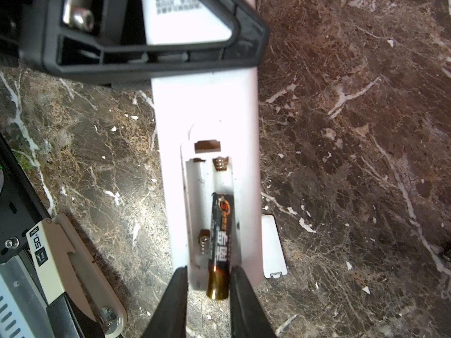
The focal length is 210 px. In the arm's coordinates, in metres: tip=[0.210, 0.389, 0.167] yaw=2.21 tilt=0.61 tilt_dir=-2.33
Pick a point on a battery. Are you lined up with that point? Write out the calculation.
Battery: at (219, 240)
Where the gripper would land if lowered vertically: (204, 278)
Error right in the image ≈ 0.008 m
Error up in the image ≈ 0.017 m
Image right, in the arm's axes = (cos(yaw), sin(yaw)) = (cos(2.21), sin(2.21)) = (-0.597, 0.803)
Image up, in the arm's axes = (-sin(yaw), cos(yaw)) = (-0.803, -0.597)
Move = error right · image right + error up · image up = 0.008 · (-0.597, 0.803) + 0.017 · (-0.803, -0.597) = (-0.018, -0.004) m
Target = tip + move = (0.210, 0.389) + (-0.018, -0.004) = (0.192, 0.385) m
Distance to move = √((-0.018)² + (-0.004)²) = 0.018 m
Lined up (within 0.02 m)? 0.018 < 0.02, so yes
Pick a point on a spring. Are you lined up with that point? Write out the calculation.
Spring: at (220, 163)
Where the gripper would land if lowered vertically: (204, 278)
Error right in the image ≈ 0.008 m
Error up in the image ≈ 0.050 m
Image right, in the arm's axes = (cos(yaw), sin(yaw)) = (cos(2.21), sin(2.21)) = (-0.597, 0.803)
Image up, in the arm's axes = (-sin(yaw), cos(yaw)) = (-0.803, -0.597)
Move = error right · image right + error up · image up = 0.008 · (-0.597, 0.803) + 0.050 · (-0.803, -0.597) = (-0.045, -0.023) m
Target = tip + move = (0.210, 0.389) + (-0.045, -0.023) = (0.165, 0.366) m
Distance to move = √((-0.045)² + (-0.023)²) = 0.051 m
Lined up (within 0.02 m)? 0.051 ≥ 0.02, so no
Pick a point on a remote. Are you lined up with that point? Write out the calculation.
Remote: at (203, 112)
Where the gripper would land if lowered vertically: (204, 278)
Error right in the image ≈ 0.002 m
Error up in the image ≈ 0.070 m
Image right, in the arm's axes = (cos(yaw), sin(yaw)) = (cos(2.21), sin(2.21)) = (-0.597, 0.803)
Image up, in the arm's axes = (-sin(yaw), cos(yaw)) = (-0.803, -0.597)
Move = error right · image right + error up · image up = 0.002 · (-0.597, 0.803) + 0.070 · (-0.803, -0.597) = (-0.057, -0.040) m
Target = tip + move = (0.210, 0.389) + (-0.057, -0.040) = (0.153, 0.349) m
Distance to move = √((-0.057)² + (-0.040)²) = 0.070 m
Lined up (within 0.02 m)? 0.070 ≥ 0.02, so no
